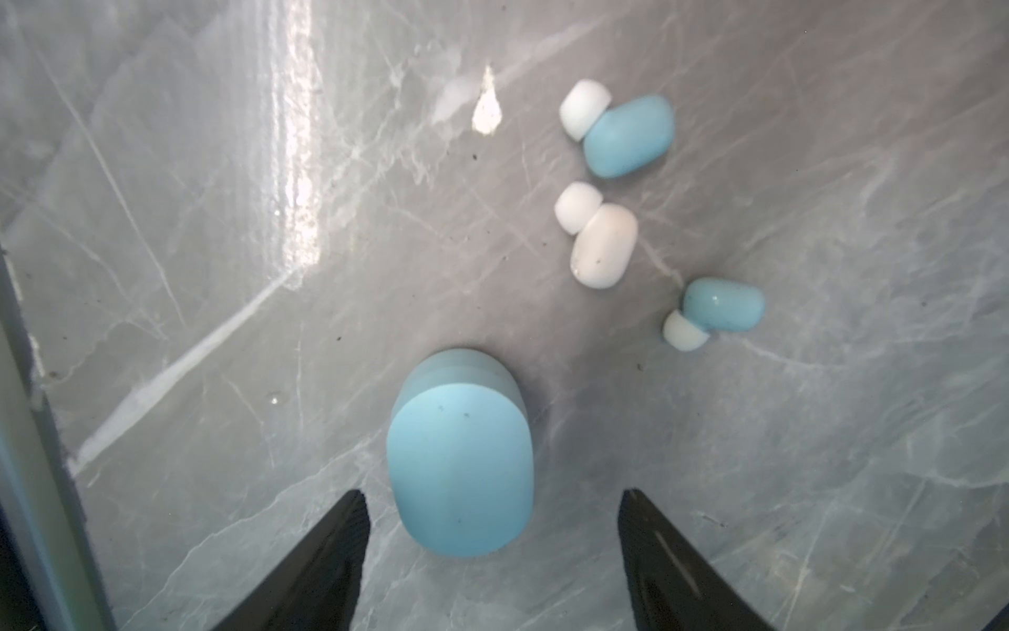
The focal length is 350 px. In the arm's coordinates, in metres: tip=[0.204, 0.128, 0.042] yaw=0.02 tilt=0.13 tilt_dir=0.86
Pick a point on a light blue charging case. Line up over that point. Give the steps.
Light blue charging case: pixel (460, 441)
Spot straight below the gripper: (487, 485)
Gap right in the picture ≈ -0.007 m
Gap up in the picture ≈ 0.015 m
Picture right, in the arm's axes = (cos(yaw), sin(yaw)) = (cos(0.02), sin(0.02)) = (1.000, 0.020)
Picture up, in the arm's axes = (-sin(yaw), cos(yaw)) = (-0.020, 1.000)
Move = gap right · picture right + gap up · picture up = -0.007 · (1.000, 0.020) + 0.015 · (-0.020, 1.000) = (-0.007, 0.015) m
Goal = tip + move = (0.204, 0.128) + (-0.007, 0.015) = (0.197, 0.143) m
Distance to move = √((-0.007)² + 0.015²) = 0.017 m
Lined up to begin with (within 0.02 m)? 0.017 < 0.02, so yes
